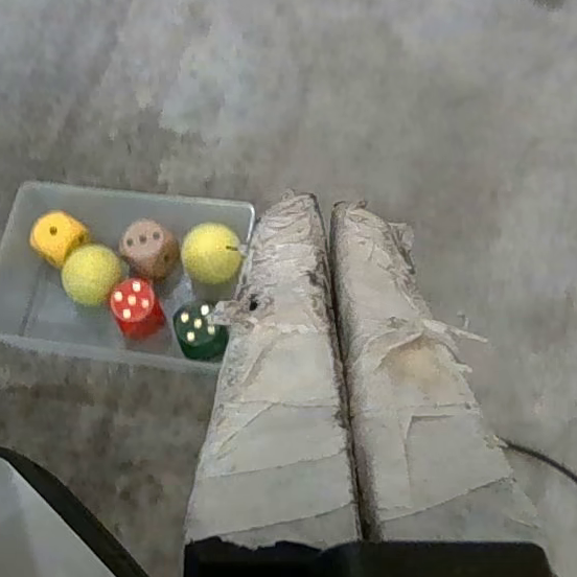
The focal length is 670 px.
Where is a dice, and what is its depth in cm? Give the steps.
Position in the image: (151, 250)
Endpoints: (122, 236), (176, 263)
Apparent size = sqrt((176 - 122)^2 + (263 - 236)^2) = 60 px
True size: about 6.6 cm
Distance from the camera = focal length * true size / apparent size = 670 * 6.6 / 60 = 73.7 cm
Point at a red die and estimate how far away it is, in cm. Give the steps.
Position in the image: (136, 309)
Endpoints: (123, 280), (147, 336)
Apparent size = sqrt((147 - 123)^2 + (336 - 280)^2) = 61 px
True size: about 6.5 cm
Distance from the camera = focal length * true size / apparent size = 670 * 6.5 / 61 = 71.4 cm
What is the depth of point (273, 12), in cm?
92.2
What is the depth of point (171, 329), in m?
0.74
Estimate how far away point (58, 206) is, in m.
0.81
